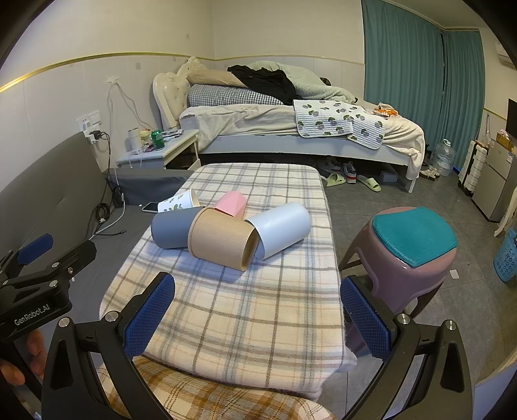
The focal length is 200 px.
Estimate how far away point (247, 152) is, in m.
1.410
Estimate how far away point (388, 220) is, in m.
0.451
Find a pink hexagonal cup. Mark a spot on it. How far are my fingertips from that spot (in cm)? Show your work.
Where the fingertips would meet: at (259, 272), depth ≈ 12.9 cm
Pink hexagonal cup: at (232, 203), depth ≈ 36.8 cm
Ahead = object depth − fingertip depth = 36.8 − 12.9 = 23.9 cm
Right of the fingertips ≈ -4.8 cm
Down from the fingertips ≈ -6.3 cm
Distance = √(ahead² + right² + down²) = √(23.9² + (-4.8)² + (-6.3)²) = 25.2 cm
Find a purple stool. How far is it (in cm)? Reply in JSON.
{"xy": [397, 282], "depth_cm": 35.7}
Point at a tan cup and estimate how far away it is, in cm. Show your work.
Pixel: (223, 239)
Edges: (214, 262), (230, 215)
Size in pixels = √((230 − 214)² + (262 − 215)²) = 50 px
Actual size ≈ 7.5 cm
Depth = focal length × actual size / size in pixels = 200 × 7.5 / 50 = 30.0 cm
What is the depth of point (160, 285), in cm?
9.0
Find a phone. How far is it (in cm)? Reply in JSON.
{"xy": [151, 207], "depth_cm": 80.7}
